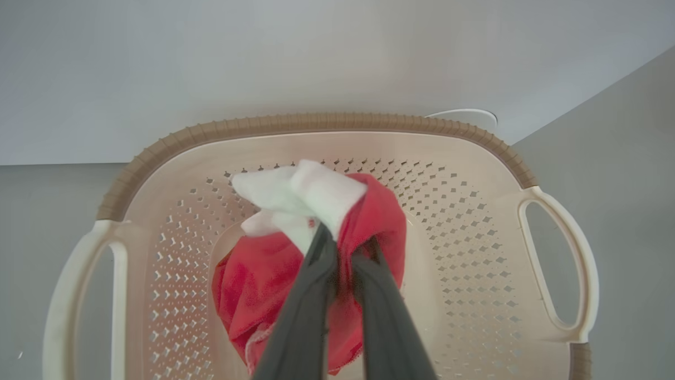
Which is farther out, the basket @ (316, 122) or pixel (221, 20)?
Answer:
the basket @ (316, 122)
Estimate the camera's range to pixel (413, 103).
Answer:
roughly 20.1 cm
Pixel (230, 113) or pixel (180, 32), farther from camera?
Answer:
pixel (230, 113)
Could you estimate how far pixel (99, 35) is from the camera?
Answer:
roughly 11.7 cm
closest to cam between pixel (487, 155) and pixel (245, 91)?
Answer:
pixel (245, 91)
